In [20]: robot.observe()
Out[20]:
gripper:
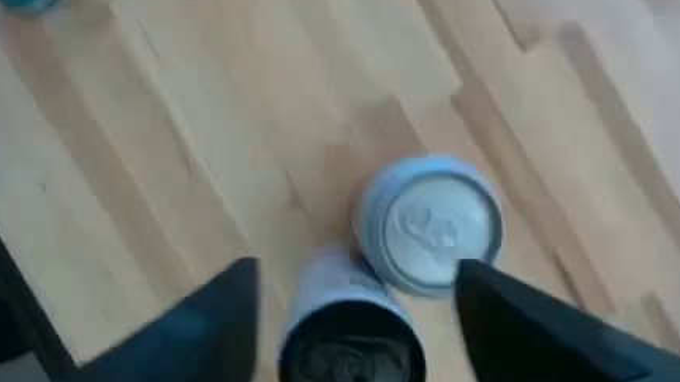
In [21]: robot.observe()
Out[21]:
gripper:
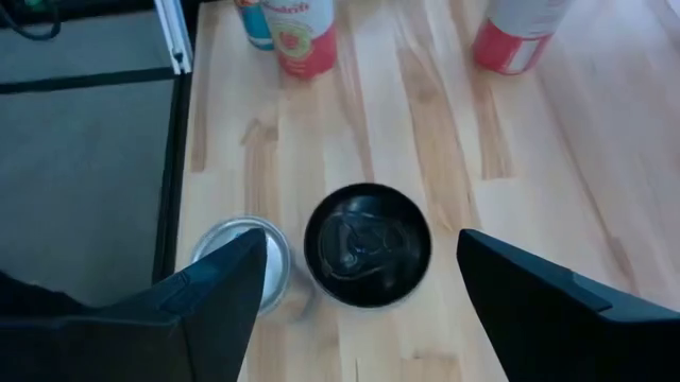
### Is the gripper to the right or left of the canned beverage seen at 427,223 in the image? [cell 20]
left

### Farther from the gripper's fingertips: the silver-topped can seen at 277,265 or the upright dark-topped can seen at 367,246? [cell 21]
silver-topped can

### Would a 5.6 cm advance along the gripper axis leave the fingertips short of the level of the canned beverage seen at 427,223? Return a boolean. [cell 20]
True

